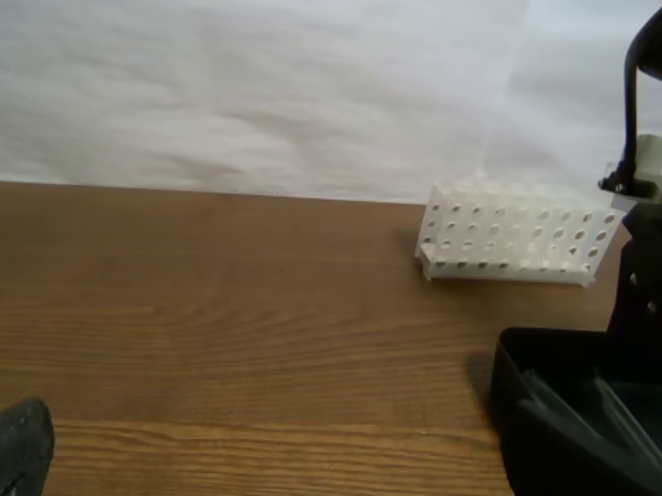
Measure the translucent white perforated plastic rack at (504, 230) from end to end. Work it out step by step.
Real size ≈ 18.7 cm
Edges: (421, 228), (610, 237)
Size in the image = √((610 − 421)² + (237 − 228)²) = 189 px
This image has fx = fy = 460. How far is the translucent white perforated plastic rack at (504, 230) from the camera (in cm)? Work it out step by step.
Depth = focal length × real size ÷ size in the image = 460 × 18.7 ÷ 189 = 45.5 cm
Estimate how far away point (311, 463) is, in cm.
28.2
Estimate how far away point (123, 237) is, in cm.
50.9
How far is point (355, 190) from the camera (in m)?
0.635
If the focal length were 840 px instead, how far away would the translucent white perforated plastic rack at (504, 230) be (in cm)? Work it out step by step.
Depth = focal length × real size ÷ size in the image = 840 × 18.7 ÷ 189 = 83.1 cm
